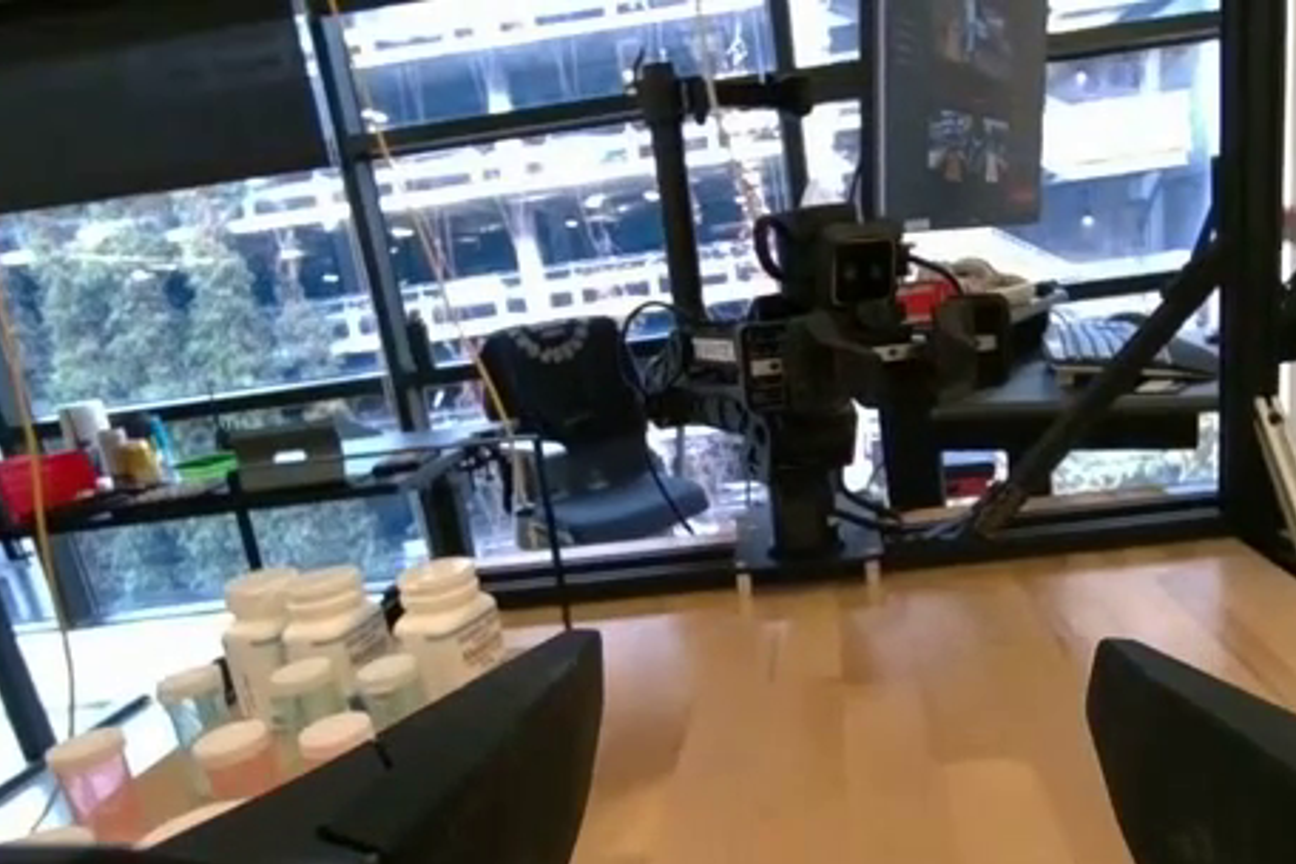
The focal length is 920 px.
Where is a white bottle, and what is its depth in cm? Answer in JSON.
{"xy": [453, 638], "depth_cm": 48.7}
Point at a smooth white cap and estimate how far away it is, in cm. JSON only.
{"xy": [81, 754], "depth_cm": 38.0}
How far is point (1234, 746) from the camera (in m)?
0.078
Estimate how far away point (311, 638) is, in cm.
49.4
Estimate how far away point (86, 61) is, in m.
2.799
